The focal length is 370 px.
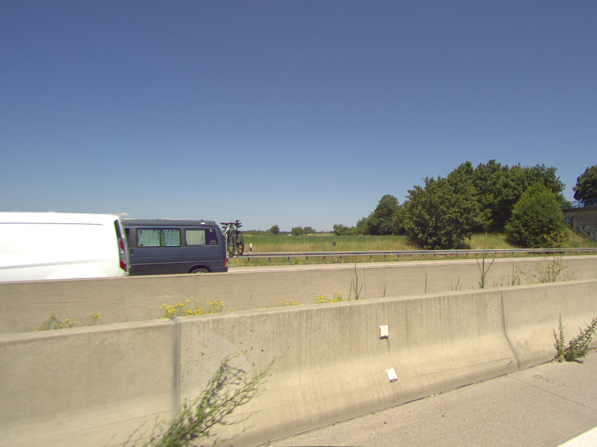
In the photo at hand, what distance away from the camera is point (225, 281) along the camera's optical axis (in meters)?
4.93

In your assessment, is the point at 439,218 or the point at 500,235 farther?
the point at 500,235

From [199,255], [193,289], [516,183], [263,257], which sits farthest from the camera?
[516,183]

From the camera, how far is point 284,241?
12.6 m

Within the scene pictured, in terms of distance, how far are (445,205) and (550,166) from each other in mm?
32766

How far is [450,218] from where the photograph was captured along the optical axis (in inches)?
1545

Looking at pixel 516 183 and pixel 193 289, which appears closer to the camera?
pixel 193 289

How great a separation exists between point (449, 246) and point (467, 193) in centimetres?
581

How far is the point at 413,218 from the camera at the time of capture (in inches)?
1426

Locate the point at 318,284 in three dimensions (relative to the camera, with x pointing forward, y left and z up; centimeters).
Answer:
(558, -31, -89)

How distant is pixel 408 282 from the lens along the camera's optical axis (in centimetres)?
636

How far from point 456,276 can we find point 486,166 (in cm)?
7052

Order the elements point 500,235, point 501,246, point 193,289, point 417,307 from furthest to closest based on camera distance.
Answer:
point 500,235
point 501,246
point 193,289
point 417,307

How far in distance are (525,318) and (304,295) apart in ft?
9.51

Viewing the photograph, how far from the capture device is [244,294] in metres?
4.99

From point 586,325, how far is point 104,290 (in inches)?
228

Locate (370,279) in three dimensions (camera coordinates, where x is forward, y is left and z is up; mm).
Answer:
(5991, -1194, -885)

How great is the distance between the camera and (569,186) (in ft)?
206

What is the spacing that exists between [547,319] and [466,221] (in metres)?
36.7

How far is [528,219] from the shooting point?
41803mm

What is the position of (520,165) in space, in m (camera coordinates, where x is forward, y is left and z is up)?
(59.23, -37.21, 9.26)

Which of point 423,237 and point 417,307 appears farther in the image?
point 423,237

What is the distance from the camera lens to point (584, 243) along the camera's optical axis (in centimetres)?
4776
